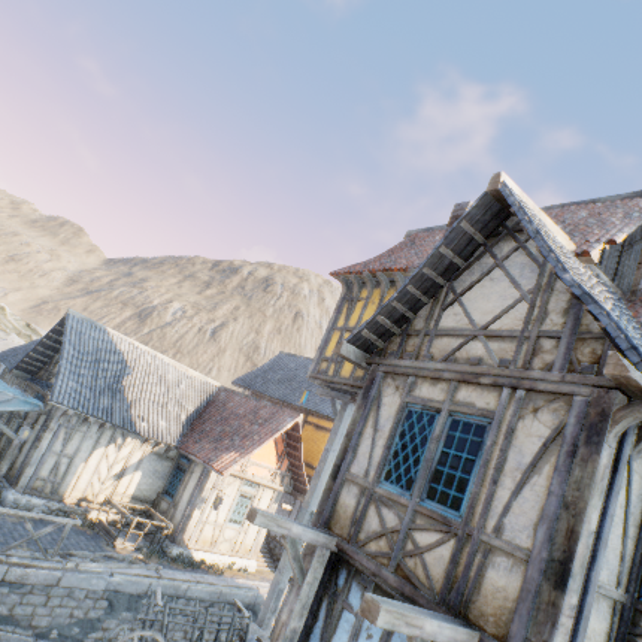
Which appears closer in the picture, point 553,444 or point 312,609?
point 553,444

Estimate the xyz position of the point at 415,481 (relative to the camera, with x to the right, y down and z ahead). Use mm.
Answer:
(1302, 2259, 6774)

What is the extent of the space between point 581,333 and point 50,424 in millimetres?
15589

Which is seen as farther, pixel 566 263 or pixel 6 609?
pixel 6 609

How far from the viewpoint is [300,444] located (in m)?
18.9

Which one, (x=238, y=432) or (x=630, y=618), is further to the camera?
(x=238, y=432)

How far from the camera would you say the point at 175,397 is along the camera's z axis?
19.6 m

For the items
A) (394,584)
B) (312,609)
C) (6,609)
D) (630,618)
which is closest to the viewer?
(630,618)

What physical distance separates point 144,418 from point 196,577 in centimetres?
582

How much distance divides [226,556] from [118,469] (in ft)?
17.3

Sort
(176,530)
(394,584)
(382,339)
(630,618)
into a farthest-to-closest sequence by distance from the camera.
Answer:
(176,530)
(382,339)
(394,584)
(630,618)

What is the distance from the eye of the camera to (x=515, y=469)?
5.76 meters

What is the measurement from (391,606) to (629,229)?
774cm

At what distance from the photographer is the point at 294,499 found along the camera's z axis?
21.8 metres

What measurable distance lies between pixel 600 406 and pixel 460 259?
11.2ft

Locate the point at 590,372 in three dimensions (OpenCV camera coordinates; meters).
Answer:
(3.03, 0.59, 5.62)

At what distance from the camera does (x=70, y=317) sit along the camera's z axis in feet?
56.0

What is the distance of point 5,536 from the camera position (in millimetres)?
12161

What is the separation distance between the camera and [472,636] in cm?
507

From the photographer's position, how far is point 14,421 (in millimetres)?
17035

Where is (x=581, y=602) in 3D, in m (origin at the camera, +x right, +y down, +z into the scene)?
(2.55, 2.79, 4.87)

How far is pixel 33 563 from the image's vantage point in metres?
11.2

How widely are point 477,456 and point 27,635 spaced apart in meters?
12.1
